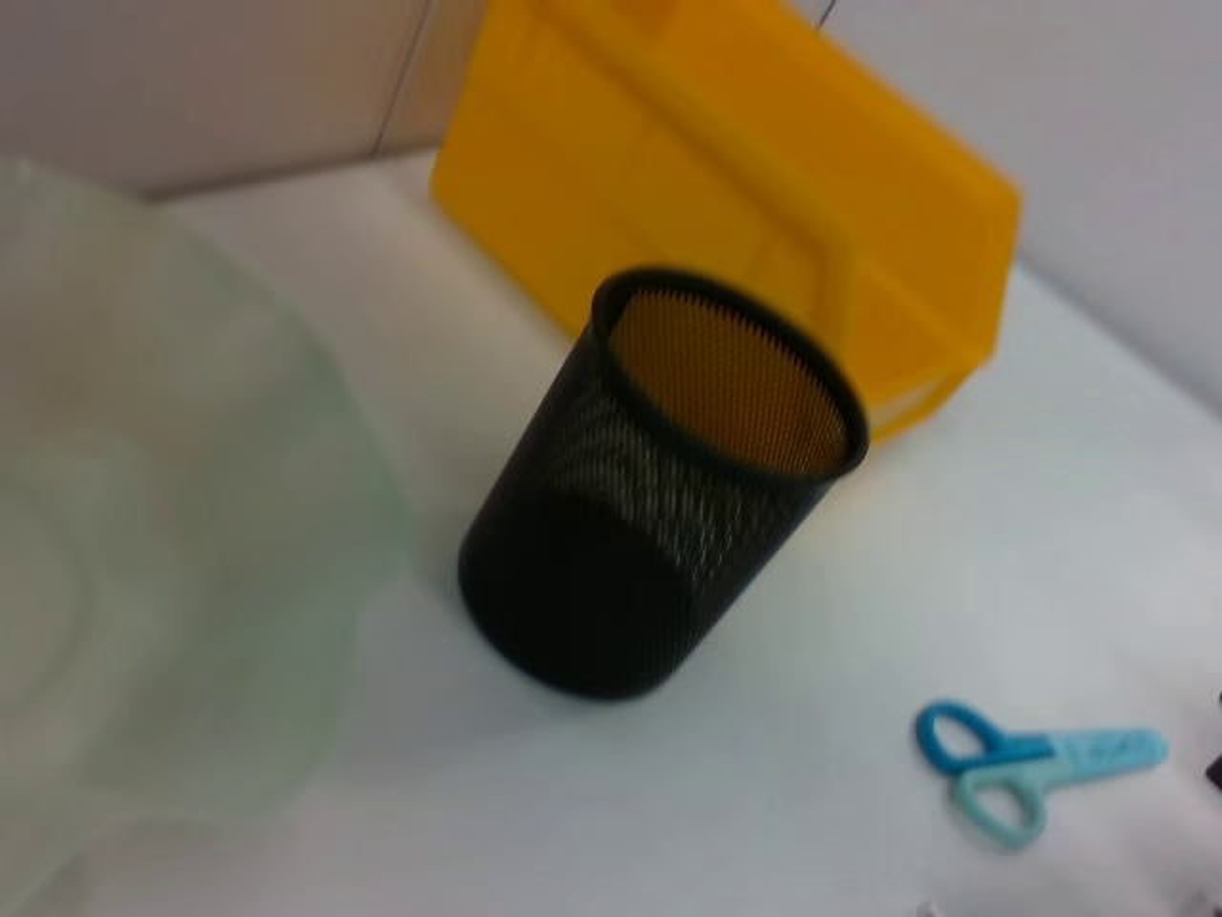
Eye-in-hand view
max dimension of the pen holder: 13 centimeters
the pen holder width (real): 8 centimeters
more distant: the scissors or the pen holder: The scissors
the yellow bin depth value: 40 centimeters
